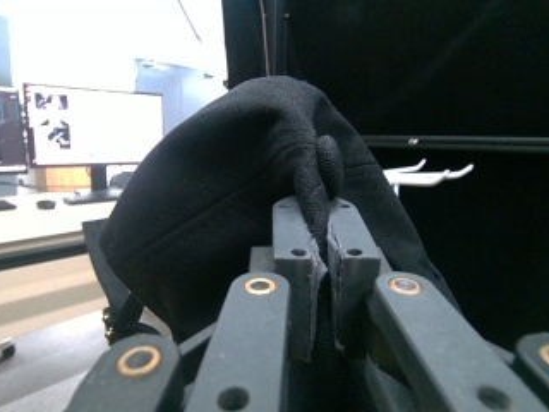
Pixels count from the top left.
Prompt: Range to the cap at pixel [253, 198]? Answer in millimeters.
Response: approximately 135 millimeters

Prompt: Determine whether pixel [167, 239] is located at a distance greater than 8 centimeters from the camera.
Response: yep

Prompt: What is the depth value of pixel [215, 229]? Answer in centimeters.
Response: approximately 13.8 centimeters

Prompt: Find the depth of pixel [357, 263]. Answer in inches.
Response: approximately 3.1 inches

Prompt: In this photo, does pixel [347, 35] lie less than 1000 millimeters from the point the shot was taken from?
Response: nope

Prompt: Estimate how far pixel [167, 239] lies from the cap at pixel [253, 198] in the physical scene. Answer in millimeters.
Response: approximately 38 millimeters

